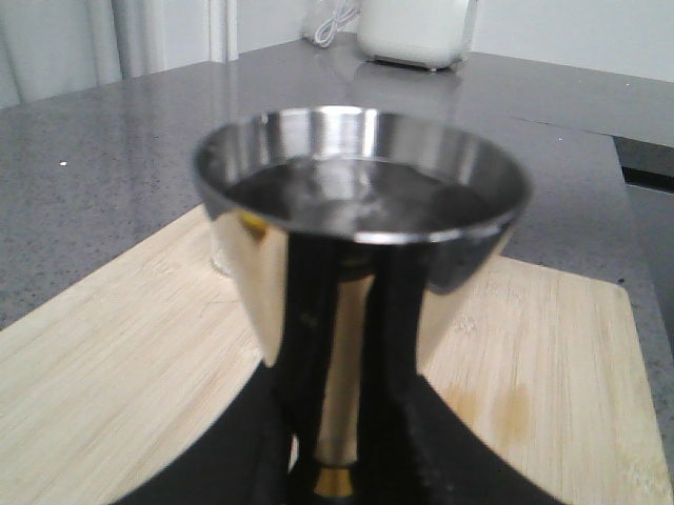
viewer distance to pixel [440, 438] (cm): 7
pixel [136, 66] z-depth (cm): 74
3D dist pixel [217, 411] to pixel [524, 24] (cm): 121
